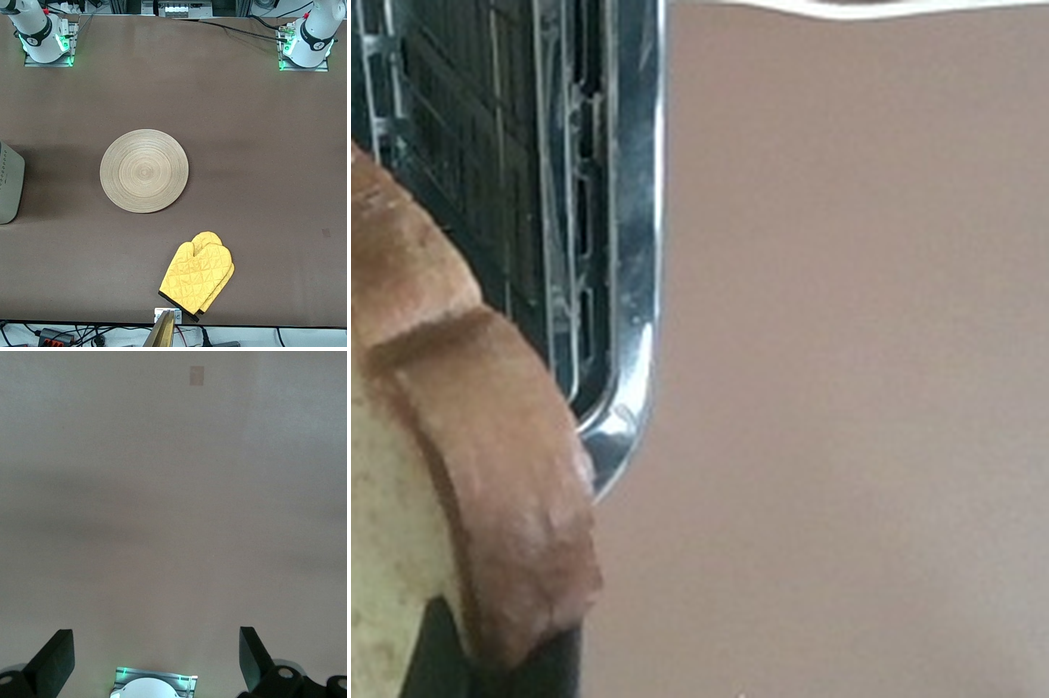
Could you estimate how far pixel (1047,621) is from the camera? Approximately 0.893 m.
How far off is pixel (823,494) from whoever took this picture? It's 0.690 m away.
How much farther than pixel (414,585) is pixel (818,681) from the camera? Roughly 0.632 m farther from the camera.
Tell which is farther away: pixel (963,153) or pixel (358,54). Farther: pixel (963,153)
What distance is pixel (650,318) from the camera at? Somewhere near 0.311 m.
